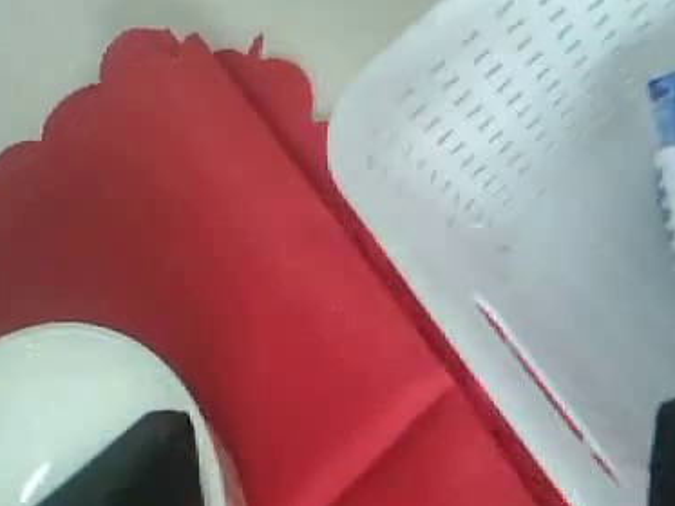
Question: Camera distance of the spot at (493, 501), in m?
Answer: About 0.246 metres.

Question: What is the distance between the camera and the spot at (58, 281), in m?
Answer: About 0.339 metres.

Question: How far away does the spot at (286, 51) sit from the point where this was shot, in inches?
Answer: About 13.3 inches.

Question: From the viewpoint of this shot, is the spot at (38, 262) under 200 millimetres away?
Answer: Nope.

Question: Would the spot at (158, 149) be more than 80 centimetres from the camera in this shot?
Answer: Nope.

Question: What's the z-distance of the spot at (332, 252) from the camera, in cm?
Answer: About 29.1 centimetres.

